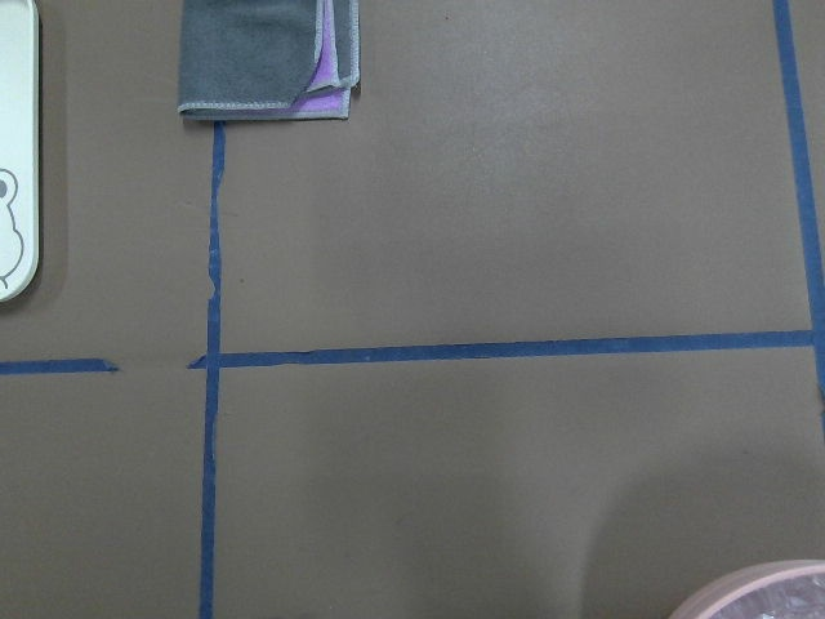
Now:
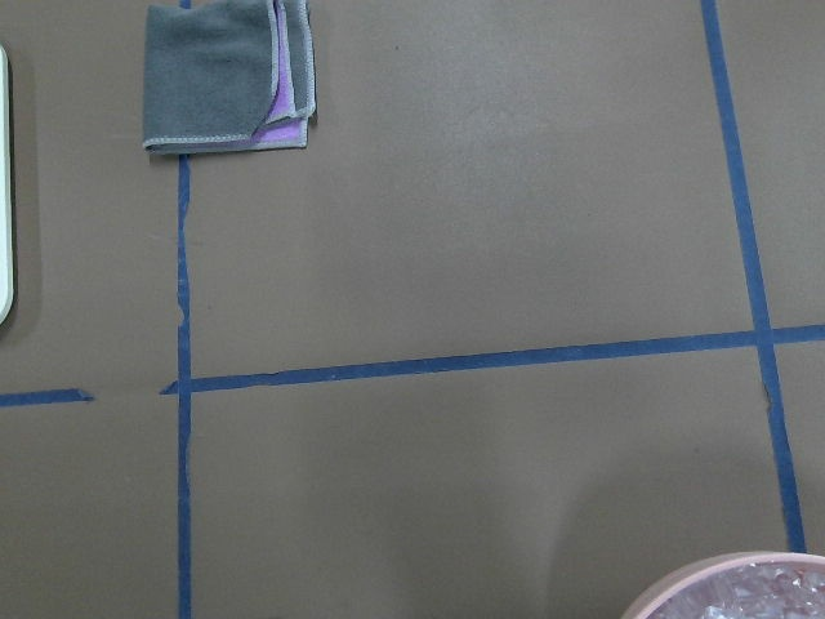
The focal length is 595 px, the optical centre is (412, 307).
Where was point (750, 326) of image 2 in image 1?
[809, 326]
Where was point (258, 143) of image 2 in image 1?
[298, 112]
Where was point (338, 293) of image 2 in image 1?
[376, 272]
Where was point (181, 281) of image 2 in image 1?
[212, 252]
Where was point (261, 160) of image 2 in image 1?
[300, 130]
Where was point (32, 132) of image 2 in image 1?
[62, 91]
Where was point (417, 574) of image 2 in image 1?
[447, 565]
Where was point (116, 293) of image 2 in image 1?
[145, 262]
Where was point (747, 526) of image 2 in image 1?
[794, 532]
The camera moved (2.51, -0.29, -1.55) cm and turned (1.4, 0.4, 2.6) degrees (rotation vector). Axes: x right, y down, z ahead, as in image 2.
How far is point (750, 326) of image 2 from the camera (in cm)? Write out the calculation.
Match in image 1: (809, 326)
Lens distortion: small
Without the rotation = (809, 326) rotated by (-1.4, -0.4, -2.6) degrees = (804, 323)
Parallax in x = 804 - 750 = 54 px
Pixels from centre = 804 - 412 = 392 px
Depth = (focal length * move right - pixels from centre * move ahead) / parallax = (595 * 2.51 - 392 * (-1.55)) / 54 = (1493.45 - (-607.6)) / 54 = 2101.05 / 54 = 38.9 cm
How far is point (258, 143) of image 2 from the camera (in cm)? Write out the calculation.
Match in image 1: (298, 112)
Lens distortion: small
Without the rotation = (298, 112) rotated by (-1.4, -0.4, -2.6) degrees = (286, 133)
Parallax in x = 286 - 258 = 28 px
Pixels from centre = 286 - 412 = -126 px
Depth = (focal length * move right - pixels from centre * move ahead) / parallax = (595 * 2.51 - (-126) * (-1.55)) / 28 = (1493.45 - 195.3) / 28 = 1298.15 / 28 = 46.4 cm
